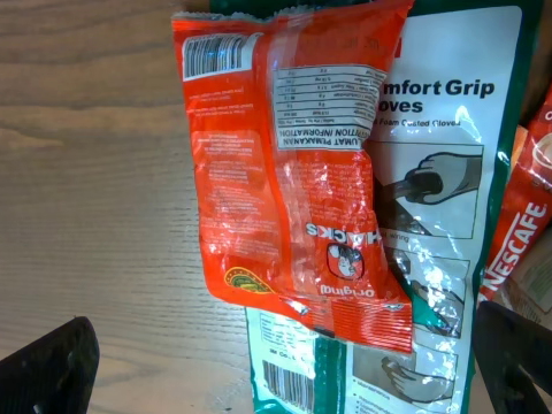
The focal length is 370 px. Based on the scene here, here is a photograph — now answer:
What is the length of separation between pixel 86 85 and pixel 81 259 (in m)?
0.124

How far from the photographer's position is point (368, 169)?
0.139 metres

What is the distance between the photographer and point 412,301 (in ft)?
0.544

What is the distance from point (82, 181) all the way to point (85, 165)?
12 millimetres

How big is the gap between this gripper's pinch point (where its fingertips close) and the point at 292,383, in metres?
0.162

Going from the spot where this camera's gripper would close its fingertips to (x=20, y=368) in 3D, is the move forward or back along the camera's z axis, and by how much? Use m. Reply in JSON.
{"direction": "back", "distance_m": 0.026}

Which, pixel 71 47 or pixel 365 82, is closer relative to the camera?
pixel 365 82

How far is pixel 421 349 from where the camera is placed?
17.5cm

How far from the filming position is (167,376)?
29.3 cm

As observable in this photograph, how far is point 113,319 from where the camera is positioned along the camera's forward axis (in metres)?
0.282

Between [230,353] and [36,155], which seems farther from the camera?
[230,353]

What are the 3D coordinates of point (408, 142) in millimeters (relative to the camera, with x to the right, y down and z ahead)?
(53, -26, 148)

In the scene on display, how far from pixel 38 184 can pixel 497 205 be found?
27.0 cm

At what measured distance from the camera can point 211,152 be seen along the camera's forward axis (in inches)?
6.83

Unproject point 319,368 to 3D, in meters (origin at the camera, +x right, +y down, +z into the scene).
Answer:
(0.025, 0.095, 0.219)

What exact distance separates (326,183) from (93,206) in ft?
0.569

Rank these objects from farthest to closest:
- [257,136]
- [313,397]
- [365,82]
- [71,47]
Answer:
[313,397], [71,47], [257,136], [365,82]

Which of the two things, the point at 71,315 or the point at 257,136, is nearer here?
the point at 257,136

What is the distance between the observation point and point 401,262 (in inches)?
6.34

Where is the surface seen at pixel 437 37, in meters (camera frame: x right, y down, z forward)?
(0.058, -0.060, 0.132)

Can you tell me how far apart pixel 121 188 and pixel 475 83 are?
0.660ft

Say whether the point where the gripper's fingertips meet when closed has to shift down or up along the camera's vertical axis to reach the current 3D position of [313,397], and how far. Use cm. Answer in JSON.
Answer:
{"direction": "down", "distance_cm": 8.5}

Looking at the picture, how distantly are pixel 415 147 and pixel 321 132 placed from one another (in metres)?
0.040

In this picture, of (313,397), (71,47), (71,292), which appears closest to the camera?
(71,47)

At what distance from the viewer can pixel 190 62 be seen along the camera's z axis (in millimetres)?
169

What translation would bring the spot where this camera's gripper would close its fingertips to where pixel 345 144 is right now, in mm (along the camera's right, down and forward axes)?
(26, -57, 42)

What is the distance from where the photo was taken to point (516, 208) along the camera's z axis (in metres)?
0.170
